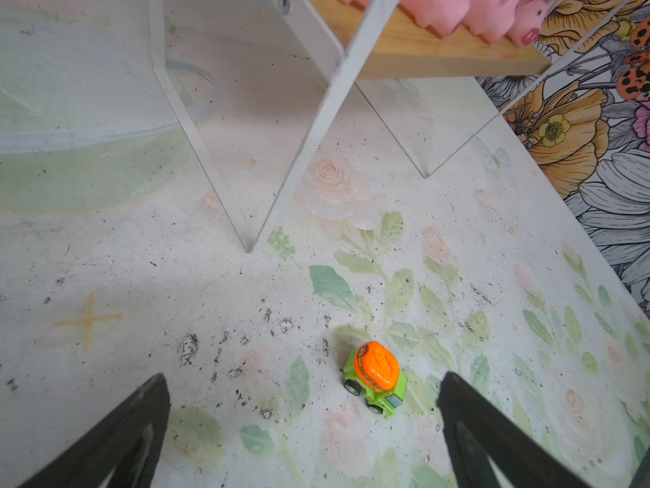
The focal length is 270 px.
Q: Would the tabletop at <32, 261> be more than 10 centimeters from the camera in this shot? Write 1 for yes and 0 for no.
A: 1
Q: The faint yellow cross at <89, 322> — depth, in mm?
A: Maybe 157 millimeters.
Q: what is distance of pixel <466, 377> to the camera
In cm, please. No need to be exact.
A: Looks like 28 centimeters.
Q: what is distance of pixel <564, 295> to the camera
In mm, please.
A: Looks like 433 millimeters.
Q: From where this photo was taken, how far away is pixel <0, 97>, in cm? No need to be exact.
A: Roughly 18 centimeters.
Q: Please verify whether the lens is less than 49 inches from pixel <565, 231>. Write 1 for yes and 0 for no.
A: 1
